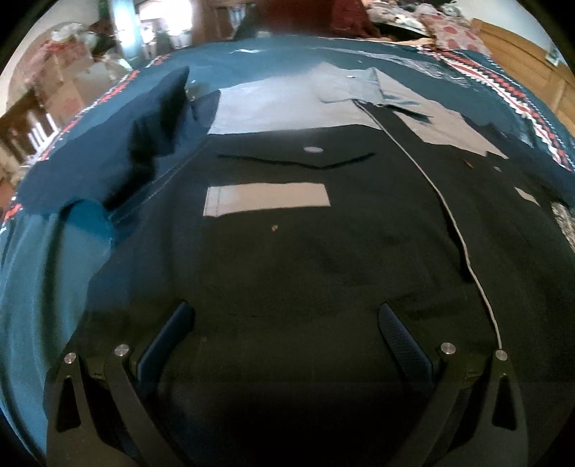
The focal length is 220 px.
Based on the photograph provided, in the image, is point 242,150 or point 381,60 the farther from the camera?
point 381,60

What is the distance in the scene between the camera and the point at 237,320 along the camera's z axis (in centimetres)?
10.0

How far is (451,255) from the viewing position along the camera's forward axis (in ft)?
0.39

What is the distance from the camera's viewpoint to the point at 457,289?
0.346 ft

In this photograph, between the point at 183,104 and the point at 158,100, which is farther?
the point at 183,104

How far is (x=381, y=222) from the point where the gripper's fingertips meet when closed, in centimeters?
7.6

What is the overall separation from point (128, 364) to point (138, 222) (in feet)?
0.35

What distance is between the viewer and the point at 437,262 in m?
0.12

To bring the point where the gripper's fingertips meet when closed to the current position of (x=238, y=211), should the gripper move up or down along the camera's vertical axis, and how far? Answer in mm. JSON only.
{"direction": "up", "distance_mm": 52}

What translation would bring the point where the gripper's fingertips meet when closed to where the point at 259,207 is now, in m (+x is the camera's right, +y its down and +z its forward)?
(-0.017, -0.055, 0.008)

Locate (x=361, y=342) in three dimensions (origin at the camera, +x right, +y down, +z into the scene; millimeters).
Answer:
(35, 49, 92)

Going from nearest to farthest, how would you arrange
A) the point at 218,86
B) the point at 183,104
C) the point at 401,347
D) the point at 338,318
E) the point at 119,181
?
the point at 401,347 → the point at 338,318 → the point at 119,181 → the point at 183,104 → the point at 218,86

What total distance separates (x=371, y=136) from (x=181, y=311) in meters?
0.21

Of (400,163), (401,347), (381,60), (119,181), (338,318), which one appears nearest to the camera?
(401,347)

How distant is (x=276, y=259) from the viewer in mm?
119

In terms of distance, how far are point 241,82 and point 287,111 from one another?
0.14 metres

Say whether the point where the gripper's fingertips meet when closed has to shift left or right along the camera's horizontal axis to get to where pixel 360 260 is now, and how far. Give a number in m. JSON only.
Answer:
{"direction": "right", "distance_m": 0.041}

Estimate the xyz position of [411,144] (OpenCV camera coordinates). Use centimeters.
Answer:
(12.4, -9.5, 18.1)

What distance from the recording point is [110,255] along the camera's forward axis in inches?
4.65

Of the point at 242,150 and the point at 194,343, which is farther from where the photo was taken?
the point at 242,150

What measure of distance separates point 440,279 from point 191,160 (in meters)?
0.20

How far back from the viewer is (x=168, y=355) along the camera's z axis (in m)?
0.08

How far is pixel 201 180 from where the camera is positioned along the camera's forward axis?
0.497ft

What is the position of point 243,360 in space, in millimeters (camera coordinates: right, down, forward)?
(-19, 54, 87)

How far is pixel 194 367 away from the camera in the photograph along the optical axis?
3.18 inches

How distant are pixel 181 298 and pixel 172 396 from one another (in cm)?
5.3

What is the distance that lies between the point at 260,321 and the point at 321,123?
0.622 ft
